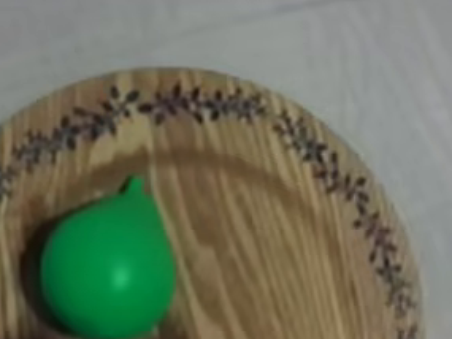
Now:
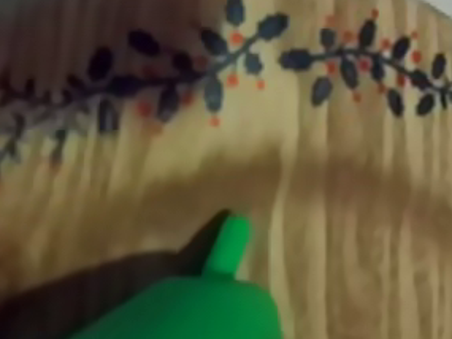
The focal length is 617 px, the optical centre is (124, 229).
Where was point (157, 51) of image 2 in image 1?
[86, 114]
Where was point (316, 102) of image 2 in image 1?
[158, 124]
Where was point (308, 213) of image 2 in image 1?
[168, 172]
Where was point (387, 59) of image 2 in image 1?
[189, 99]
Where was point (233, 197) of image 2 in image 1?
[131, 169]
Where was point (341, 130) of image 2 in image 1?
[173, 134]
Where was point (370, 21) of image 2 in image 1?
[177, 85]
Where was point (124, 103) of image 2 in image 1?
[76, 137]
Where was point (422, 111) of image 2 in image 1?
[213, 118]
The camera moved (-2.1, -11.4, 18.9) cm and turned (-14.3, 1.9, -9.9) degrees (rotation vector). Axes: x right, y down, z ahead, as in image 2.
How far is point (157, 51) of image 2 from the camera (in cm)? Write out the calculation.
Match in image 1: (86, 114)
Lens distortion: too large to triangulate
Estimated depth ≈ 13.5 cm
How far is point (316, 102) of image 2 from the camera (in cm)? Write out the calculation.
Match in image 1: (158, 124)
Lens distortion: too large to triangulate
Estimated depth ≈ 14.8 cm
